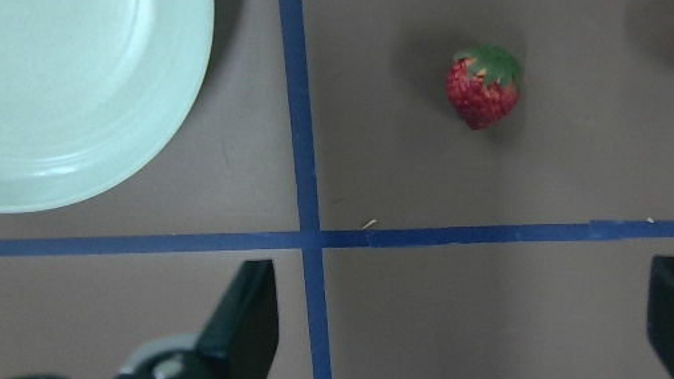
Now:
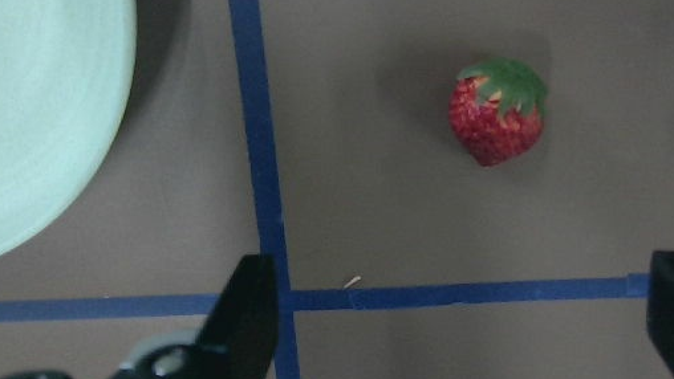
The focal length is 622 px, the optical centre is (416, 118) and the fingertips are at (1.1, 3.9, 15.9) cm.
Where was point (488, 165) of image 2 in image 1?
[476, 127]
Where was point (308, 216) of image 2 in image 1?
[335, 170]
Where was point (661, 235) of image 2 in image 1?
[617, 189]
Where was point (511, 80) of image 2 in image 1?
[493, 60]
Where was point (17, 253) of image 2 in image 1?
[108, 195]
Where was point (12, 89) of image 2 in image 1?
[110, 65]
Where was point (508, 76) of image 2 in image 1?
[491, 57]
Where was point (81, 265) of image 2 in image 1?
[155, 207]
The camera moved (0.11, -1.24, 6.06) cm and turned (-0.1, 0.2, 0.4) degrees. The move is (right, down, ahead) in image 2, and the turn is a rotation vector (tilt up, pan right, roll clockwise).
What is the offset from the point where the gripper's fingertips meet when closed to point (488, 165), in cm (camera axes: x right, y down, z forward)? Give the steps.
In image 1: (476, 127)
Lens distortion: small
Without the rotation = (476, 127) rotated by (0.1, -0.2, -0.4) degrees = (474, 126)
Disparity in y = 126 - 165 = -39 px
Pixels from centre = 126 - 118 = 8 px
Depth = (focal length * move down - pixels from centre * move ahead) / disparity = (622 * (-1.24) - 8 * 6.06) / (-39) = (-771.28 - 48.48) / (-39) = -819.76 / (-39) = 21.0 cm
Right of the camera = (x - centre x) * depth / focal length = (488 - 416) * 21.0 / 622 = 2.4 cm
Down from the camera = (y - centre y) * depth / focal length = (165 - 118) * 21.0 / 622 = 1.6 cm
From the fingertips = (right, down, depth) - fingertips = (2.4, 1.6, 21.0) - (1.1, 3.9, 15.9) = (1.3, -2.3, 5.1) cm
Would closing now pinch that exact spot? no
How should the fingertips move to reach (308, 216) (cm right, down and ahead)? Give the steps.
In image 1: (335, 170)
Lens distortion: small
Without the rotation = (335, 170) rotated by (0.1, -0.2, -0.4) degrees = (333, 170)
Disparity in y = 170 - 216 = -46 px
Pixels from centre = 170 - 118 = 52 px
Depth = (focal length * move down - pixels from centre * move ahead) / disparity = (622 * (-1.24) - 52 * 6.06) / (-46) = (-771.28 - 315.12) / (-46) = -1086.4 / (-46) = 23.6 cm
Right of the camera = (x - centre x) * depth / focal length = (308 - 416) * 23.6 / 622 = -4.1 cm
Down from the camera = (y - centre y) * depth / focal length = (216 - 118) * 23.6 / 622 = 3.7 cm
From the fingertips = (right, down, depth) - fingertips = (-4.1, 3.7, 23.6) - (1.1, 3.9, 15.9) = (-5.2, -0.2, 7.7) cm
Would closing now pinch that exact spot? no
